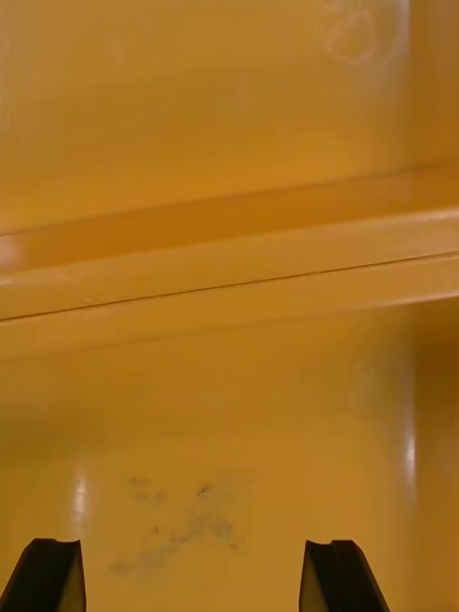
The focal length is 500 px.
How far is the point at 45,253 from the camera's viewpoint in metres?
0.172

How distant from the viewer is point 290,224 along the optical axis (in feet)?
0.537

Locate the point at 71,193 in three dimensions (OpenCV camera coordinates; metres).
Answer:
(-0.067, -0.048, 0.207)

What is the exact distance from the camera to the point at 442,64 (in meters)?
0.203

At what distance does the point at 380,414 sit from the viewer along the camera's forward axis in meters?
0.255

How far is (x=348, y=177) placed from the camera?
213mm

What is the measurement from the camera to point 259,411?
0.816 feet

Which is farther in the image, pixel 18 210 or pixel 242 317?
pixel 18 210

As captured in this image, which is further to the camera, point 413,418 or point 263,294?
point 413,418

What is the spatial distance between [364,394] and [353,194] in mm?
104

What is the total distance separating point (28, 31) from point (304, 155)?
120 mm

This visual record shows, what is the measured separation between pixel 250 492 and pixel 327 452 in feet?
0.151

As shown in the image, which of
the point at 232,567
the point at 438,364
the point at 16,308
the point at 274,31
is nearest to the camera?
the point at 16,308

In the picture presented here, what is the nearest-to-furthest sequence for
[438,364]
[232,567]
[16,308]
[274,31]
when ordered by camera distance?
1. [16,308]
2. [274,31]
3. [438,364]
4. [232,567]

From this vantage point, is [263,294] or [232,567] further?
[232,567]

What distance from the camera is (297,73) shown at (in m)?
0.199

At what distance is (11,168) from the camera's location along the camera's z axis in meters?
0.202

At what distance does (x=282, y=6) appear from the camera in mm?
191

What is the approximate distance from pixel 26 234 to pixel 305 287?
12.4 cm

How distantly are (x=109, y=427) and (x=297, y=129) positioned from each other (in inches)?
6.50

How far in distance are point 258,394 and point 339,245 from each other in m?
0.111

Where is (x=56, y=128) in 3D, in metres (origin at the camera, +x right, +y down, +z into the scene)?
(-0.071, -0.073, 0.198)

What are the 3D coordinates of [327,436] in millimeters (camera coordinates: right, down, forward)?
(50, 67, 256)
